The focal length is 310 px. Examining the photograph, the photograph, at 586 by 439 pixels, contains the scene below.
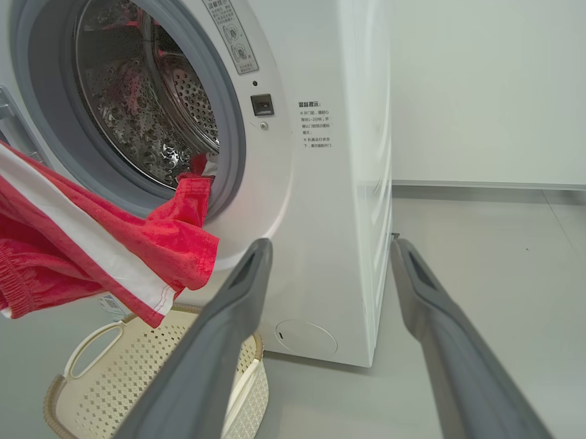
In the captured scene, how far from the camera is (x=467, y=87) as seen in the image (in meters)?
0.750

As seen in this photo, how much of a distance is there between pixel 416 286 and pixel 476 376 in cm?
3.2

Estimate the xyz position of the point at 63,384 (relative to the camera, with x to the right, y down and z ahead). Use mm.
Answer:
(-335, 242, 440)

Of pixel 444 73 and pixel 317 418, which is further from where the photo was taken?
pixel 444 73

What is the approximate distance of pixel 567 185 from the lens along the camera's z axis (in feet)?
2.507

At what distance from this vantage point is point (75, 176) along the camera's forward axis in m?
0.491

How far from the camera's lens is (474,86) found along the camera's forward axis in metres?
0.743

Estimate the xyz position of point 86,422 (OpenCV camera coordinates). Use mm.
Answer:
(-314, 307, 448)

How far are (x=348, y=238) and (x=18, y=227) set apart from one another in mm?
322

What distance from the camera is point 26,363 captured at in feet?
2.232

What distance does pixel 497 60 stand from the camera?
70.0cm

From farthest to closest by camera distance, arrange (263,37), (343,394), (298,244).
1. (343,394)
2. (298,244)
3. (263,37)

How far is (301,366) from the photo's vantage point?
554 millimetres

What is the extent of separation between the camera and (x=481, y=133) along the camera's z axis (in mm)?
787

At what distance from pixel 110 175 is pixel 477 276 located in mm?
758

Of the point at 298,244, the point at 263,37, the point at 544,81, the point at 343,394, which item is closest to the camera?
the point at 263,37

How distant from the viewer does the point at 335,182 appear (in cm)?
33.0

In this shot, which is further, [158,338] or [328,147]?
[158,338]

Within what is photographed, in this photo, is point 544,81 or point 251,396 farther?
point 544,81

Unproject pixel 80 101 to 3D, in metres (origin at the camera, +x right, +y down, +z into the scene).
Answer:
(-0.324, -0.179, 0.496)

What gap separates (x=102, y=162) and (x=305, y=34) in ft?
1.335

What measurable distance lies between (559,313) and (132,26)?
3.443 feet

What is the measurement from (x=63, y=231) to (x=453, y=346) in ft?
1.052
